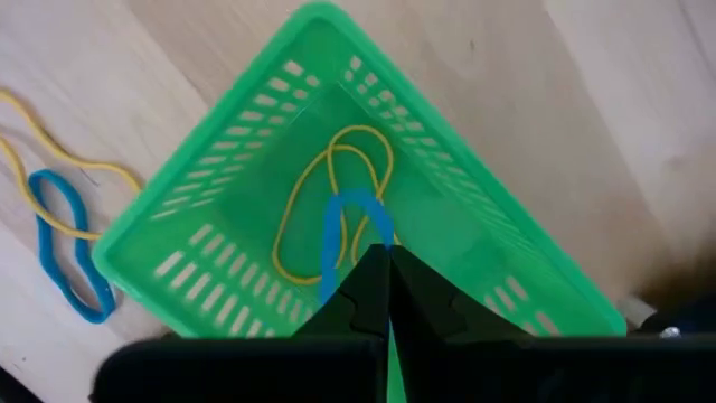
Question: Estimate the true distance between the spot at x=477, y=242 and the spot at x=114, y=55. (in cm) Roughly is fine.
Answer: about 18cm

Question: how far away is the green basket near x=224, y=202 from the camera in this shot
(in cm) Roughly is fine.
Answer: about 16cm

Question: What's the length of the vector from the green basket near x=224, y=202 to the spot at x=247, y=301? (in cm) Roughly is fine.
Answer: about 5cm

